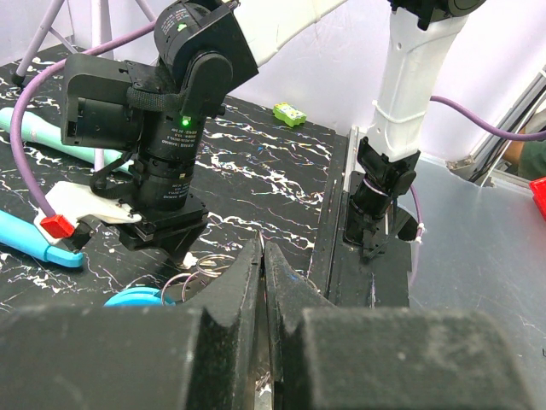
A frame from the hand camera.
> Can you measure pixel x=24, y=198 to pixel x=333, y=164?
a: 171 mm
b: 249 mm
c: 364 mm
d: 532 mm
d
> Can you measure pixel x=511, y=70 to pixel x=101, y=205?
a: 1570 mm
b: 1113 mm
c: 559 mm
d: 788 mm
d
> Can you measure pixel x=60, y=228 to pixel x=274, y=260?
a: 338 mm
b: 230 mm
b
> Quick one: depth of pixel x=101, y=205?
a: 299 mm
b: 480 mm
a
